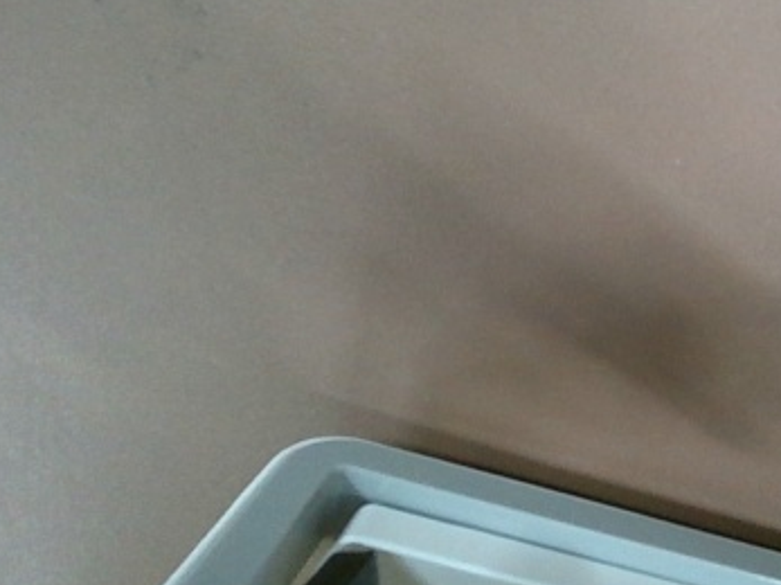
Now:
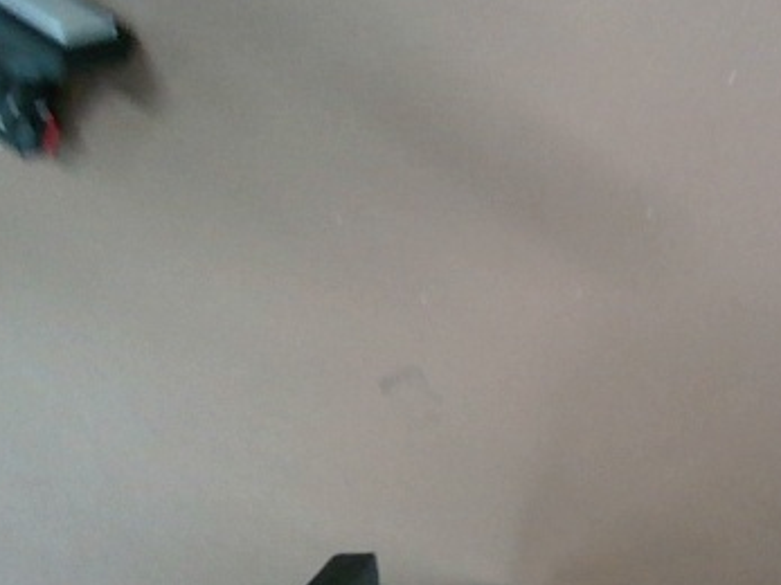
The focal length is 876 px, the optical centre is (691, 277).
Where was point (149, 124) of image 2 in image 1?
out of view
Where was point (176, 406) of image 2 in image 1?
out of view
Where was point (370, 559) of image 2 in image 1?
on the gripper
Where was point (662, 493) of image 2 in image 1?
[624, 228]
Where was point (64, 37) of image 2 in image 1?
out of view
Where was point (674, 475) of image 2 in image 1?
[647, 192]
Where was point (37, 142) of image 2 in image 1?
out of view
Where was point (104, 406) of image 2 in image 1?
out of view
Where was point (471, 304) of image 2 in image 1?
out of view
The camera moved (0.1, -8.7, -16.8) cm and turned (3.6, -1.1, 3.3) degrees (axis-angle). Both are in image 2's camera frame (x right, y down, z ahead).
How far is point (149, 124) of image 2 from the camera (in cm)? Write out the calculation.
In image 1: out of view, so can't triangulate
Depth ≈ 32.9 cm
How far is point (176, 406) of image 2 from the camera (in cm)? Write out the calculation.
In image 1: out of view, so can't triangulate
Depth ≈ 36.5 cm
